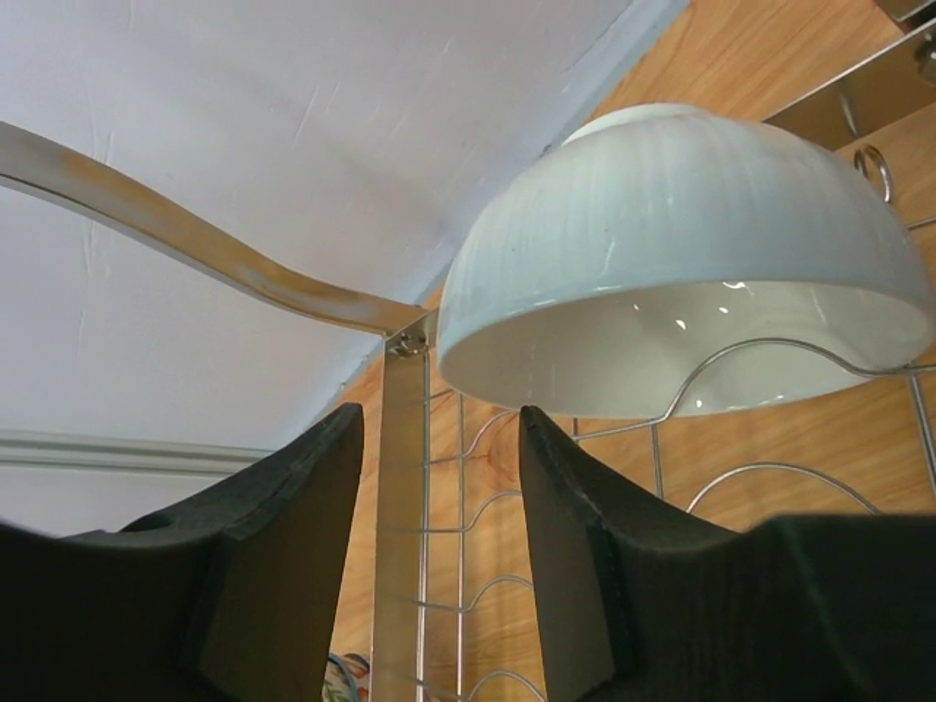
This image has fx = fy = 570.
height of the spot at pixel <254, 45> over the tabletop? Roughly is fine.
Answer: 178 mm
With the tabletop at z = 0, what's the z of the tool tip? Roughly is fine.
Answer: 140 mm
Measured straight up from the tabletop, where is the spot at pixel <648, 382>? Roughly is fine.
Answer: 58 mm
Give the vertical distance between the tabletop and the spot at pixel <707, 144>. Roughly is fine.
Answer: 126 mm
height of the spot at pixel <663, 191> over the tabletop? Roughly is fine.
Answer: 135 mm
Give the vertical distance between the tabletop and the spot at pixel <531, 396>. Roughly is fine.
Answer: 95 mm
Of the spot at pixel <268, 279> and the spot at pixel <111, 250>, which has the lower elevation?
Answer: the spot at pixel <268, 279>
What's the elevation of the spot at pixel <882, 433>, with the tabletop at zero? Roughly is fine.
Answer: 0 mm
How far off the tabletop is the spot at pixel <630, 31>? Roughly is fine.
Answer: 0 mm
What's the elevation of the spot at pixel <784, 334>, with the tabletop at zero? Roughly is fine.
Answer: 50 mm
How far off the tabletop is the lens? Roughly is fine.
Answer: 217 mm
